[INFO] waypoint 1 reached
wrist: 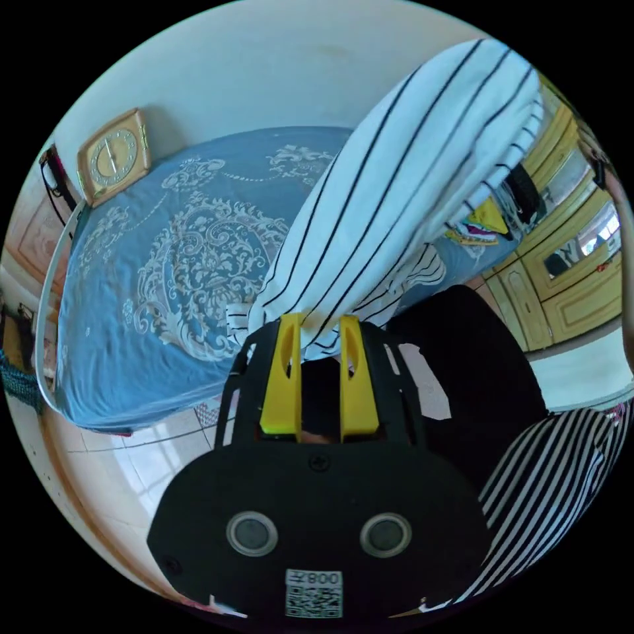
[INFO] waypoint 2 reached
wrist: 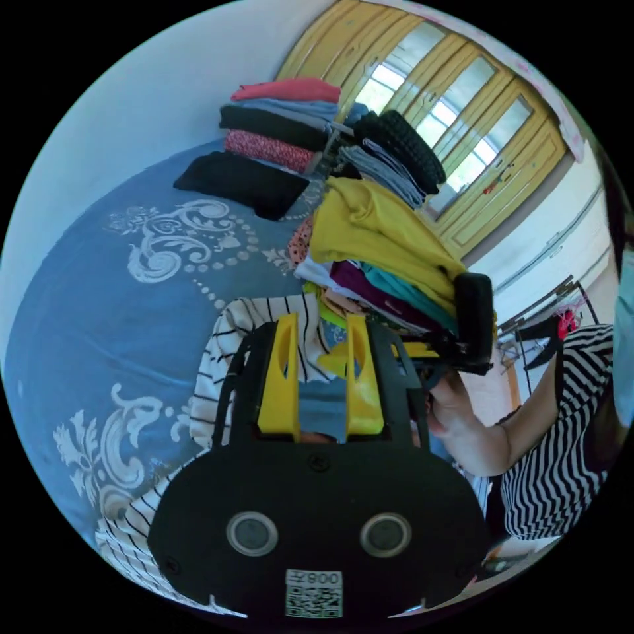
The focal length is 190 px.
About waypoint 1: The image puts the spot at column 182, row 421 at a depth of 90.1 cm.
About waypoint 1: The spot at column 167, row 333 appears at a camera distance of 38.1 cm.
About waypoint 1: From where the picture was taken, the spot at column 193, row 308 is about 40.8 cm away.
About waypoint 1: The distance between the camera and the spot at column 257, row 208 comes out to 52.5 cm.
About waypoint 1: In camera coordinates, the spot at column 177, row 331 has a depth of 38.8 cm.
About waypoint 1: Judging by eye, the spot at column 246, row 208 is 52.0 cm from the camera.
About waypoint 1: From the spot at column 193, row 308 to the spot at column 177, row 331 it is 7.2 cm.
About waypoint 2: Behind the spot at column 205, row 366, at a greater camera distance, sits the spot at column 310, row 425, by 3.7 cm.
